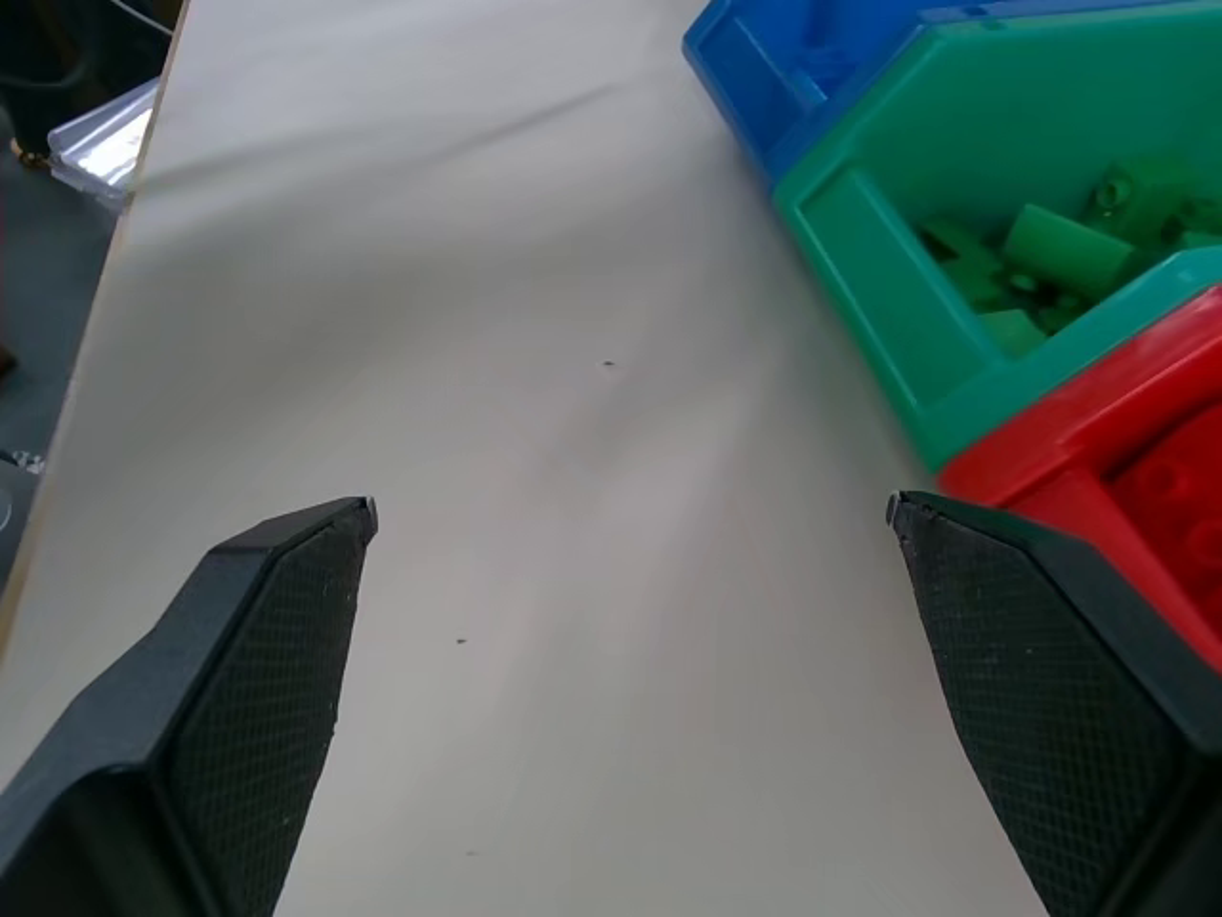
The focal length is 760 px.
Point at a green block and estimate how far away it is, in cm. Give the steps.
Position in the image: (1062, 253)
Edge pixels: (1059, 286), (1084, 226)
Span in pixels = √((1084 − 1059)² + (286 − 226)²) = 65 px
Physical span ≈ 1.7 cm
Depth = focal length × physical span / span in pixels = 760 × 1.7 / 65 = 19.9 cm
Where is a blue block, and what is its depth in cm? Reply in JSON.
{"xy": [808, 52], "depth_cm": 31.8}
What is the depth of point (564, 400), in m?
0.234
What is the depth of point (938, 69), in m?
0.209
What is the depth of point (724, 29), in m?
0.302
